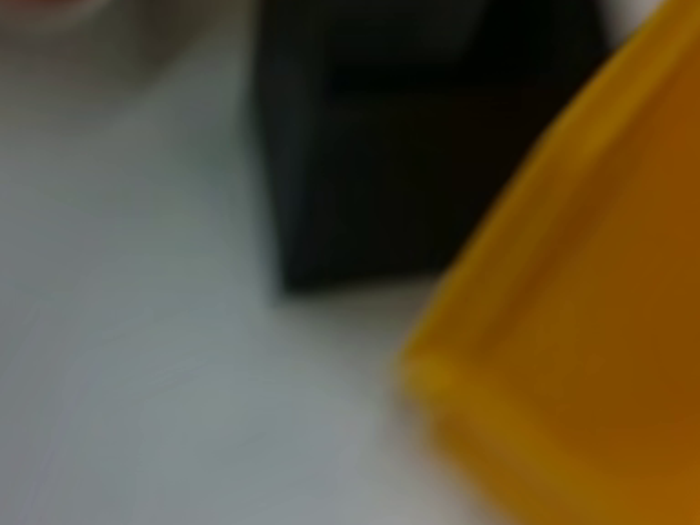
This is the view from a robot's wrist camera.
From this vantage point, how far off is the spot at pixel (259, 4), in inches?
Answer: 12.2 inches
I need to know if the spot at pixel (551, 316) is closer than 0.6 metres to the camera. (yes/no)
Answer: Yes
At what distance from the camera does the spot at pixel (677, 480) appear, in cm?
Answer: 33.0 centimetres
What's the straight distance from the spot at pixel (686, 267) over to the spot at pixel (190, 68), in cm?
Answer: 17.4 centimetres
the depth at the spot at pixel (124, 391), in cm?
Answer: 32.0 centimetres
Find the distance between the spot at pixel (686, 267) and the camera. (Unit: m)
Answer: 0.359 metres
